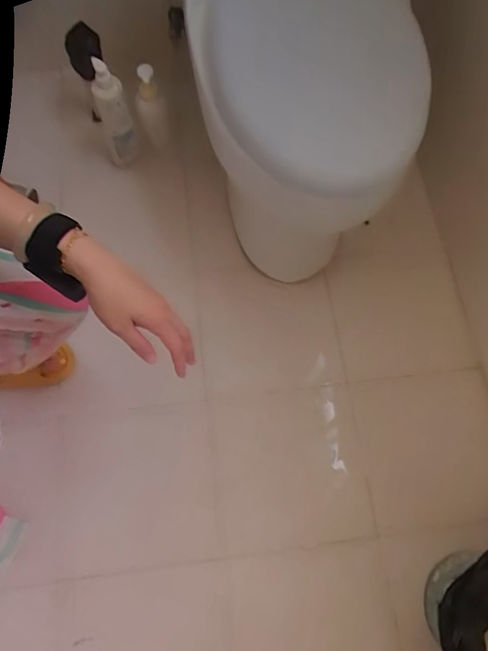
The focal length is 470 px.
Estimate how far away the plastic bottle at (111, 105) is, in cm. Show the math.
Opposite edges: (92, 56), (125, 167)
True size: about 24.4 cm
Size in pixels = sqrt((125 - 92)^2 + (167 - 56)^2) = 116 px
Distance from the camera = focal length * true size / size in pixels = 470 * 24.4 / 116 = 98.9 cm
